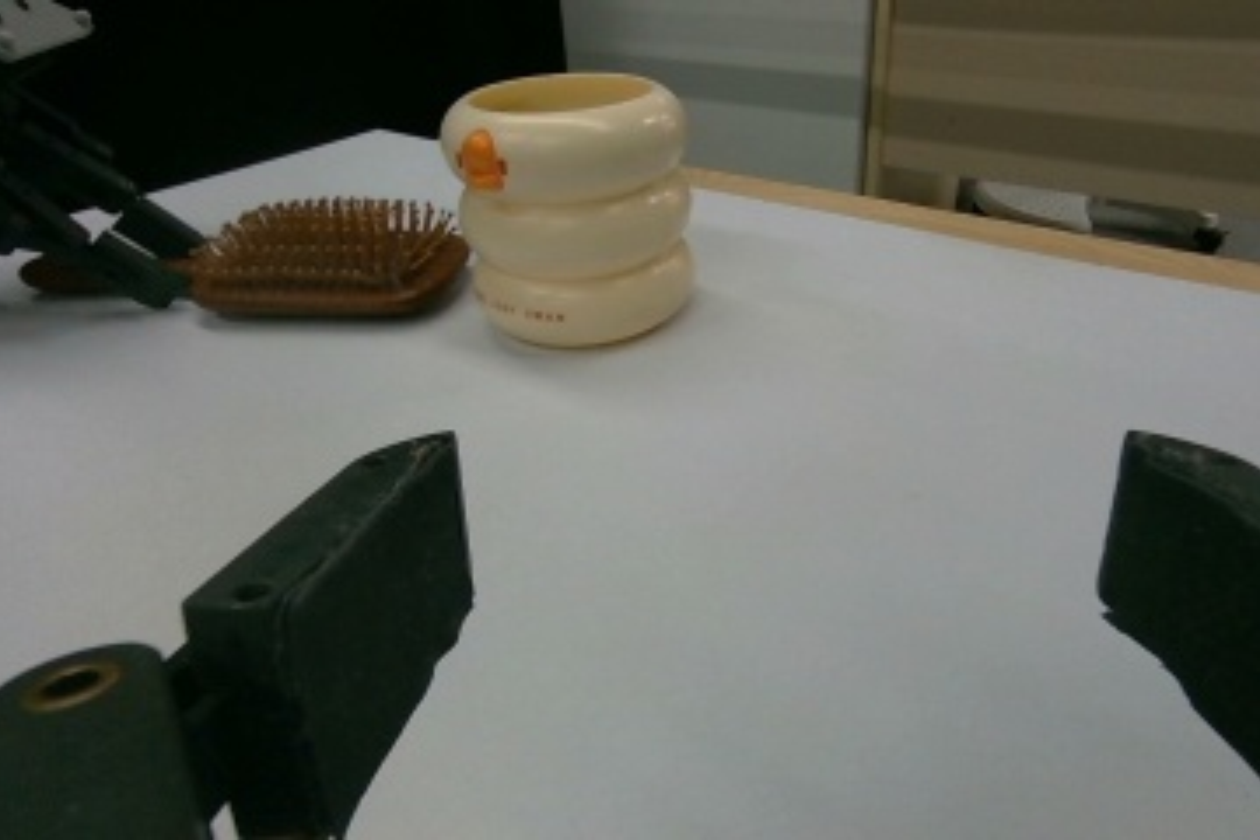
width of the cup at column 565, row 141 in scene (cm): 9.6
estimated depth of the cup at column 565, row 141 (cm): 28.4
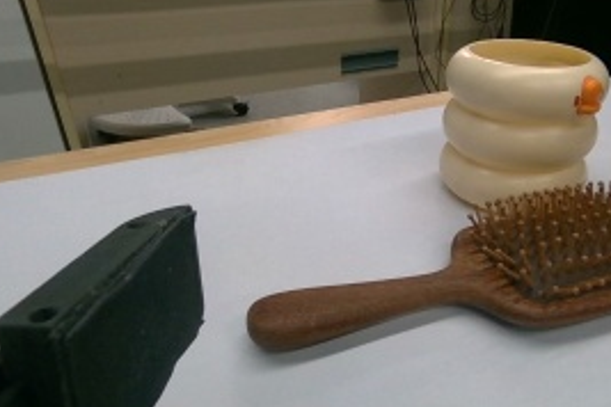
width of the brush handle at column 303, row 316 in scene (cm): 2.1
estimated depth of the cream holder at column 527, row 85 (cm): 28.3
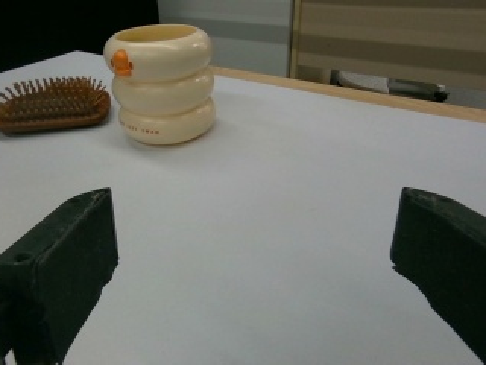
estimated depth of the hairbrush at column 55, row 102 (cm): 36.8
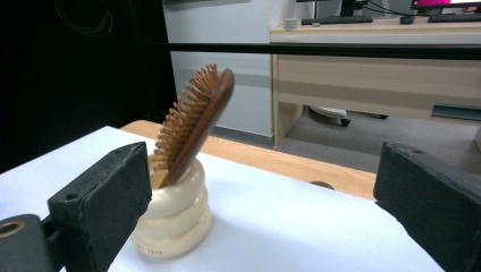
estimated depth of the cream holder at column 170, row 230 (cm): 26.7
